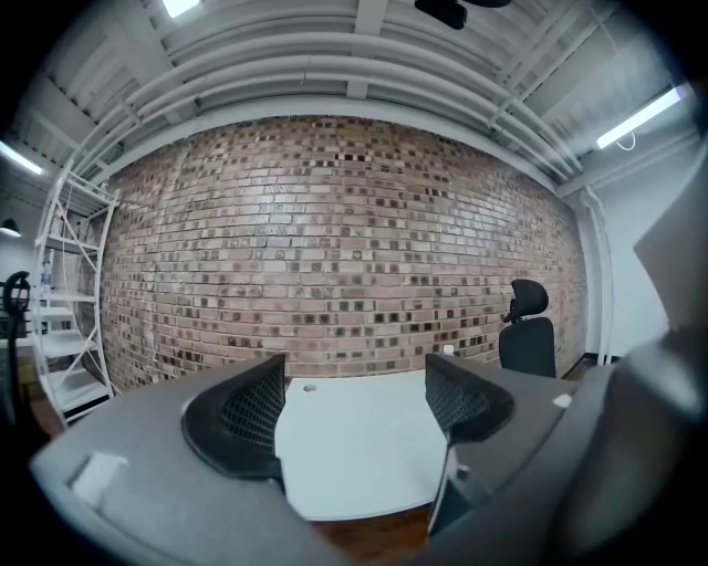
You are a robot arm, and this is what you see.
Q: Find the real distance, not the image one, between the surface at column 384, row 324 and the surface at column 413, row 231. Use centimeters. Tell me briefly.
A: I get 50.2 cm.
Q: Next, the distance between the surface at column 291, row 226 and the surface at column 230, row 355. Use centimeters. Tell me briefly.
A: I get 70.2 cm.
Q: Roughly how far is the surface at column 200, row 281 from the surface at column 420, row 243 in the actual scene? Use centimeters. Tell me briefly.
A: 115.9 cm or so.
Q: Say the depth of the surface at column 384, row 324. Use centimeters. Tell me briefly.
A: I'd say 77.0 cm.
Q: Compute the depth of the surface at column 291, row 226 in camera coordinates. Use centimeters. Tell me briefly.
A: Its depth is about 75.7 cm.
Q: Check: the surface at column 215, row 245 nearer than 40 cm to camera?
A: no
